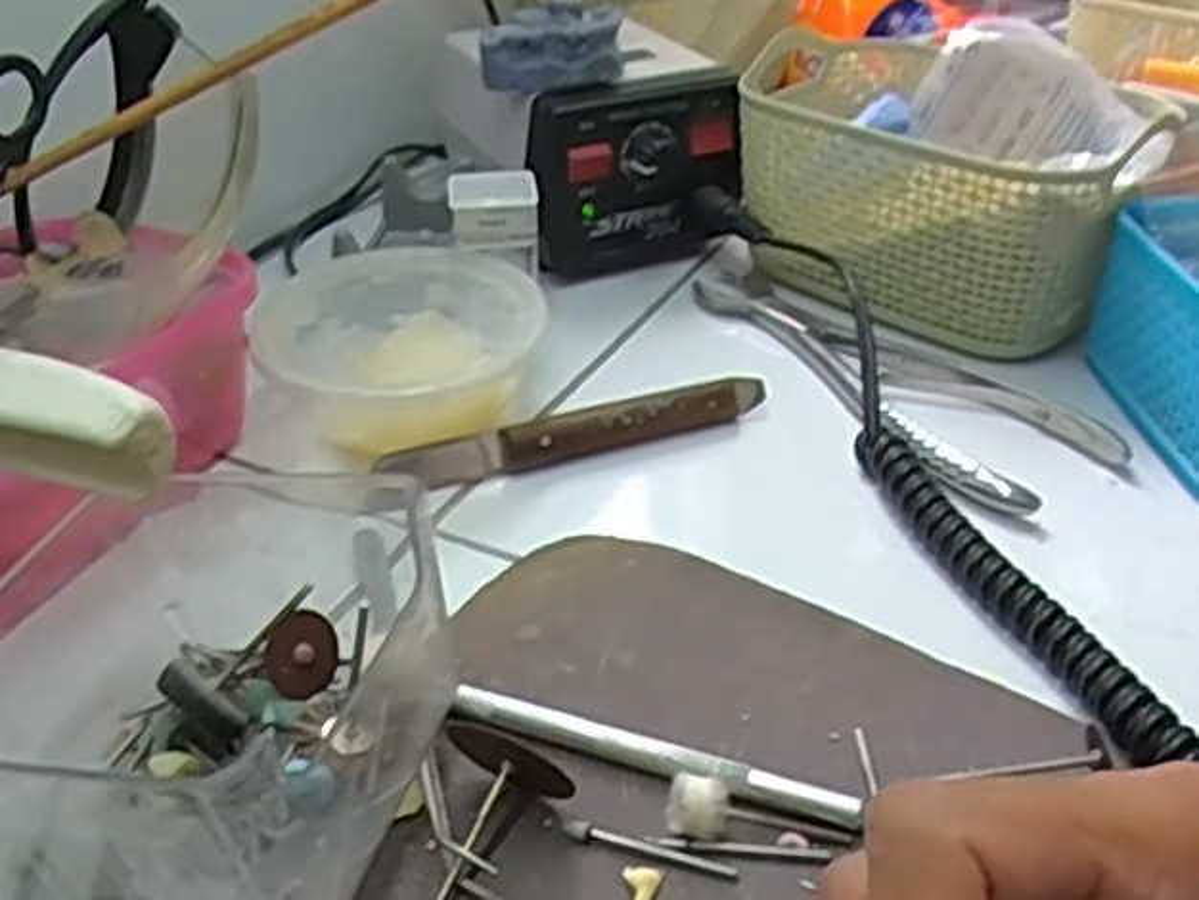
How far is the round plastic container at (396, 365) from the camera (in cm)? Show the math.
Endpoints: (246, 331), (545, 331)
Physical size ≈ 11.0 cm
Size in the image = 545 - 246 = 299 px
Focal length ≈ 1180 px
Distance from the camera = focal length * physical size / size in the image = 1180 * 11.0 / 299 = 43.4 cm
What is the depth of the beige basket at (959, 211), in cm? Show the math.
Endpoints: (739, 99), (1134, 189)
Physical size ≈ 17.5 cm
Size in the image = sqrt((1134 - 739)^2 + (189 - 99)^2) = 405 px
Distance from the camera = focal length * physical size / size in the image = 1180 * 17.5 / 405 = 51.0 cm
